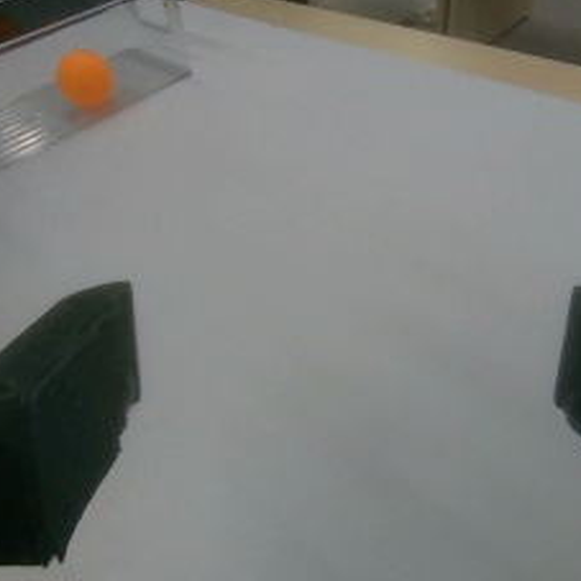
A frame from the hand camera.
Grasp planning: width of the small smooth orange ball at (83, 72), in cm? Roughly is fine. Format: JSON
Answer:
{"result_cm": 4}
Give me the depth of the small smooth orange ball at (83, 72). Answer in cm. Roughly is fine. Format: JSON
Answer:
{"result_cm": 39}
